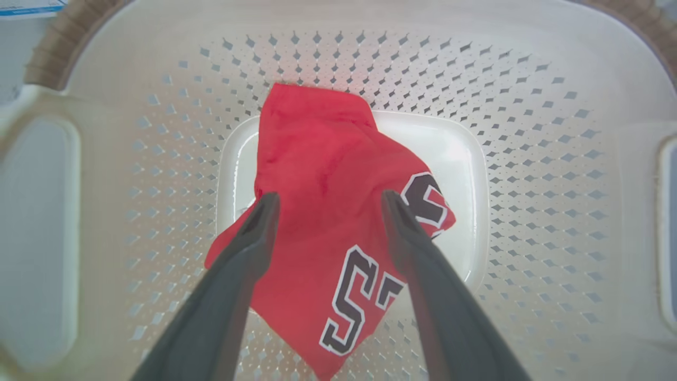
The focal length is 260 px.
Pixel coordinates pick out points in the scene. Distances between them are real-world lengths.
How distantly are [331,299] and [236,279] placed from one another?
103 mm

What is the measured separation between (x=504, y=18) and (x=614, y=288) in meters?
0.164

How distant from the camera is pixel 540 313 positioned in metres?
0.182

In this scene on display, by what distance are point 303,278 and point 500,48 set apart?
0.587 feet

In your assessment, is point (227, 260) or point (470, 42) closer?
point (227, 260)

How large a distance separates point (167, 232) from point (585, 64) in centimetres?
27.0

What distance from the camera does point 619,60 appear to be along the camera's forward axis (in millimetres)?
123

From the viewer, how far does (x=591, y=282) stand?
155mm

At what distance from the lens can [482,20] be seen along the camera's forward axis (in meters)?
0.127

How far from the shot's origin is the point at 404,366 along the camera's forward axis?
189mm

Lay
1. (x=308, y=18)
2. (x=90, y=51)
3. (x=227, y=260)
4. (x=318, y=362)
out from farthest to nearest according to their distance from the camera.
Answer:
1. (x=318, y=362)
2. (x=308, y=18)
3. (x=90, y=51)
4. (x=227, y=260)

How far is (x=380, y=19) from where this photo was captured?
0.133m

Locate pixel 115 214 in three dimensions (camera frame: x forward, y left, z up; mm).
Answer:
(133, 114, -16)

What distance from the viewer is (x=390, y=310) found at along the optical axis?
9.51 inches

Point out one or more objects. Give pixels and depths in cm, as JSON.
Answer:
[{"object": "basket", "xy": [529, 132], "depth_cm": 19.2}]

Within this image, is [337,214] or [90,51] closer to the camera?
[90,51]

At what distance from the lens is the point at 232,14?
4.94 inches

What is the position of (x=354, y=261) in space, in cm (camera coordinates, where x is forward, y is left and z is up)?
(16.0, -1.1, -4.8)
